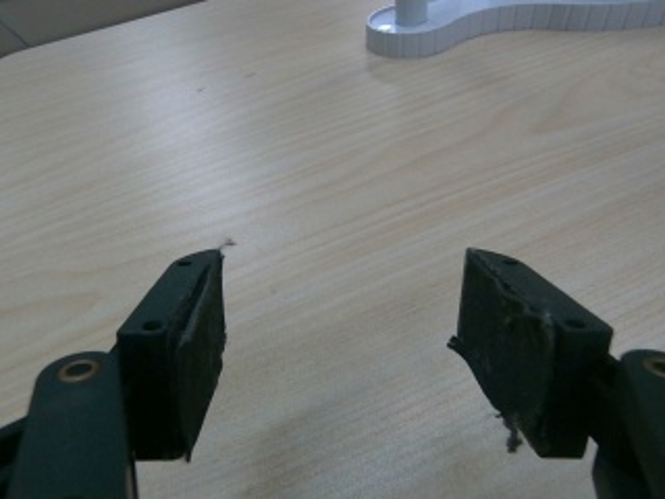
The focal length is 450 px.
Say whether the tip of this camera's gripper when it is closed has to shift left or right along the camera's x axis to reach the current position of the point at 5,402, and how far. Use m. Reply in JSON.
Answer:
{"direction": "left", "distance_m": 0.104}

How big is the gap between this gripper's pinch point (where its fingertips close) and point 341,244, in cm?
6.0

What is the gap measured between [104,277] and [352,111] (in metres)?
0.156

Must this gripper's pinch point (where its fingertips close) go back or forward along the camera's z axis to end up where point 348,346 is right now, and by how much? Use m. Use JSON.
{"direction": "forward", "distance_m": 0.026}

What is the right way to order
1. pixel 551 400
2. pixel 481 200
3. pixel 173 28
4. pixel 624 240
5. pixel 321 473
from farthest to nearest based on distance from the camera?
pixel 173 28 → pixel 481 200 → pixel 624 240 → pixel 321 473 → pixel 551 400

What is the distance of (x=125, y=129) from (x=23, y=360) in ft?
0.517

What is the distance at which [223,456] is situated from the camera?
4.57 inches

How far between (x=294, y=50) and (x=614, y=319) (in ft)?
0.900

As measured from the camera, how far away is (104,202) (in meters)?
0.203

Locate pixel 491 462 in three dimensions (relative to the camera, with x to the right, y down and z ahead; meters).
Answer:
(0.039, 0.053, 0.113)

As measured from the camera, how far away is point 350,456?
0.115 m

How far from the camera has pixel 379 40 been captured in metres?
0.291

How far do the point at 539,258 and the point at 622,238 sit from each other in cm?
3.3

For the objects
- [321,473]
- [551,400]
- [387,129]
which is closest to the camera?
[551,400]

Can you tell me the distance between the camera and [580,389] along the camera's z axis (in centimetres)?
7.2

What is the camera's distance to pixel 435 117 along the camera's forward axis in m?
0.240

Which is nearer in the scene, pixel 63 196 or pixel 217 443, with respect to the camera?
pixel 217 443

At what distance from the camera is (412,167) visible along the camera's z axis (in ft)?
0.680

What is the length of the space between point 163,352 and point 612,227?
167 mm

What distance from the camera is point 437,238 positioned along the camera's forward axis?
172 millimetres

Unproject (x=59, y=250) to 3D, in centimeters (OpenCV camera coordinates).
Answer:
(-11.4, 0.0, 18.0)

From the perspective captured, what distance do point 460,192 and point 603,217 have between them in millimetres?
53

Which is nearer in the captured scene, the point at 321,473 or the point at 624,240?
the point at 321,473

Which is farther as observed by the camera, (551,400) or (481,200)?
(481,200)

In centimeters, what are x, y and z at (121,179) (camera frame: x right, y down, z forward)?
(-10.5, -3.5, 21.6)

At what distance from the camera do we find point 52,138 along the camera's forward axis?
256 mm

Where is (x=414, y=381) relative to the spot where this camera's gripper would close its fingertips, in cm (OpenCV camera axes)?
(1.9, 3.1, 1.7)
